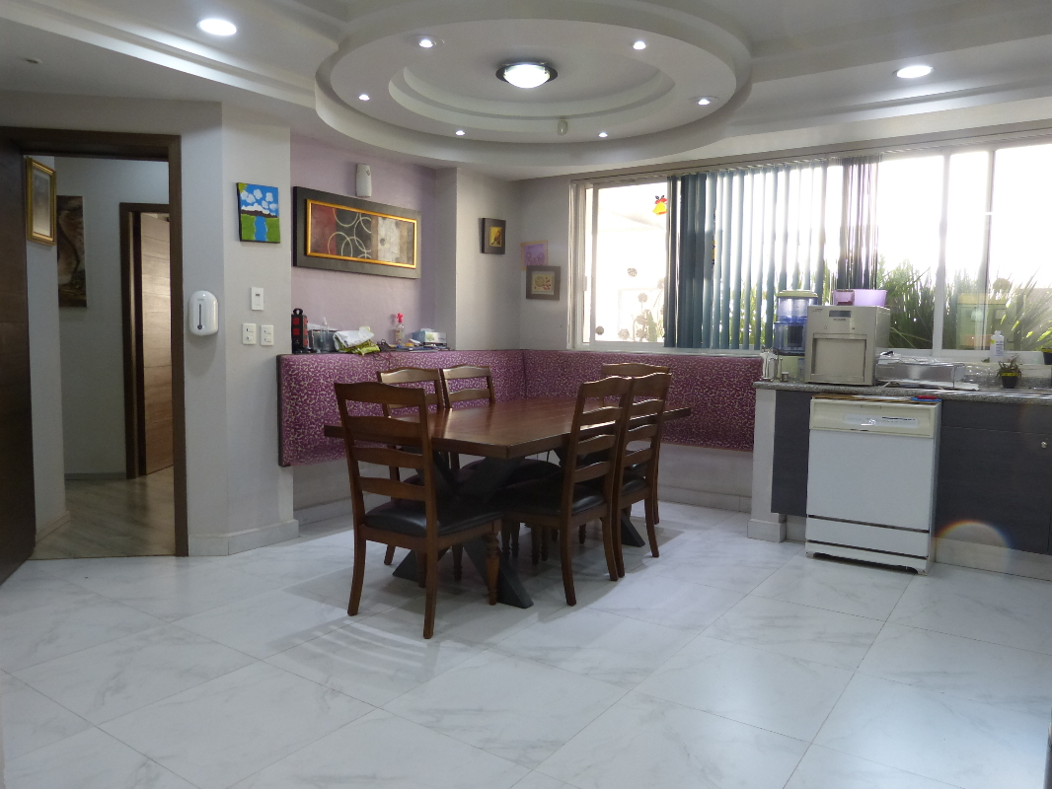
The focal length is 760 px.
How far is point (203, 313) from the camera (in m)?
3.91
